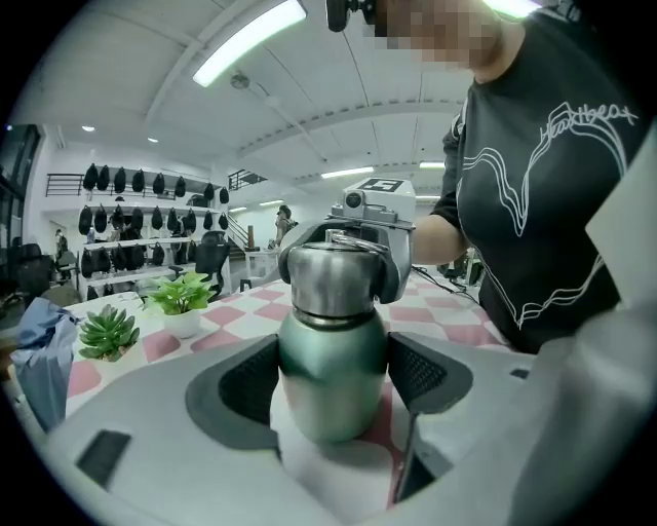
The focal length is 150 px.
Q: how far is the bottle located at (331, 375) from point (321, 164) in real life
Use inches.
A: 167.2 inches
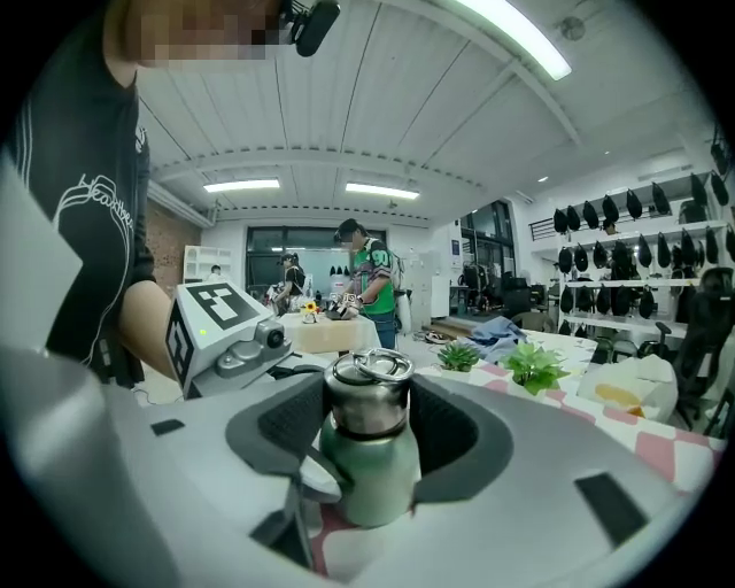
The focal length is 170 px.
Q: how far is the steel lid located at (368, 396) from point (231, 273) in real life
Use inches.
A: 177.3 inches
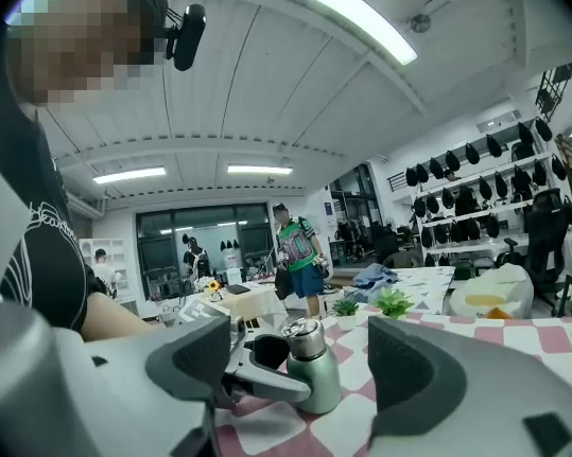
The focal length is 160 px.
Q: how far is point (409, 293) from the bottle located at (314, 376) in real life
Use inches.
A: 35.3 inches
